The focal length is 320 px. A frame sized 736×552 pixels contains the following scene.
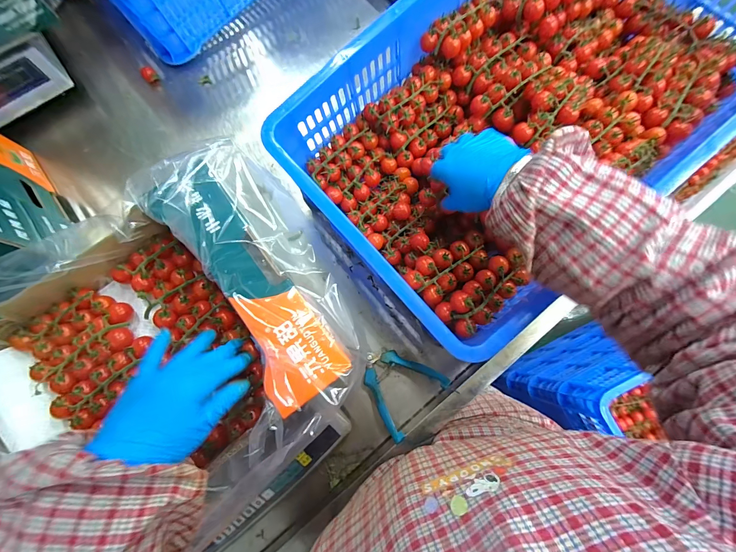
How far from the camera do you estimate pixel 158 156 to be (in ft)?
1.911

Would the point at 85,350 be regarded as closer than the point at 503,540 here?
No

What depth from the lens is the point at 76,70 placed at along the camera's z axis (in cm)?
63.0

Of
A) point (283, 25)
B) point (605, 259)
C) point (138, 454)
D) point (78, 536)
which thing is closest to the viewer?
point (78, 536)

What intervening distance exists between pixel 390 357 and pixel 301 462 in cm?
18.4

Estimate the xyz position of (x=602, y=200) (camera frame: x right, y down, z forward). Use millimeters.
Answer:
(182, -58, 246)

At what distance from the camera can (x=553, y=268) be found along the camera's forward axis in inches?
11.12

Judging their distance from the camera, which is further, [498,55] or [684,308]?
[498,55]

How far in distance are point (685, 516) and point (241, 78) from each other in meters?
0.782

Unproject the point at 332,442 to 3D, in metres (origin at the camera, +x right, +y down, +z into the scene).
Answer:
(-0.049, 0.231, 0.442)

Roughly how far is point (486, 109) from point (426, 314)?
305 mm

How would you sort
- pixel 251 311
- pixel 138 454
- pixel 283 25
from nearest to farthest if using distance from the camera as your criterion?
pixel 138 454
pixel 251 311
pixel 283 25

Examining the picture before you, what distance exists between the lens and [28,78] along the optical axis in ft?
1.867

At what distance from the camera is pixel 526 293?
1.305 ft

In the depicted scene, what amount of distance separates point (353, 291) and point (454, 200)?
241 mm

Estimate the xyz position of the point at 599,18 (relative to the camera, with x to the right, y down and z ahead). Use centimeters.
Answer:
(34.0, -37.8, 46.6)

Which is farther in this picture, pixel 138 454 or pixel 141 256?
pixel 141 256

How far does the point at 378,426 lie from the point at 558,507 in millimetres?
354

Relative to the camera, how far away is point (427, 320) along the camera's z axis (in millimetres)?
362

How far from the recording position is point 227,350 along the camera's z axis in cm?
32.8

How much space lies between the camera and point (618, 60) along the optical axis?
444 millimetres

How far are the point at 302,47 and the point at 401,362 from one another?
2.099 ft

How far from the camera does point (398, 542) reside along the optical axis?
0.174m
